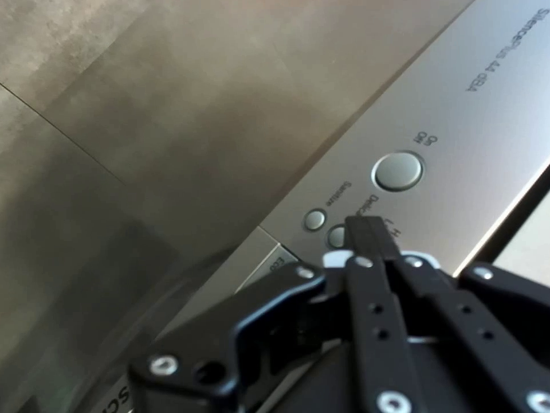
[request] Given the surface at [327, 177] and the surface at [247, 292], return the one closer to the camera.
[reply] surface at [247, 292]
[request] I need the actual distance from the surface at [329, 197] to the surface at [323, 215], not the on-screen one. (in metres) A rough figure will do.
[reply] 0.01
[request] Can you tell if the surface at [24, 73] is more than 0.5 m away from the camera? Reply YES or NO.
[reply] YES
[request] Depth reading at the surface at [455, 123], in metres? A rough figure will do.
[reply] 0.17
[request] Along the viewing direction, how far away is the surface at [455, 128], in metres? A rough figure will do.
[reply] 0.17
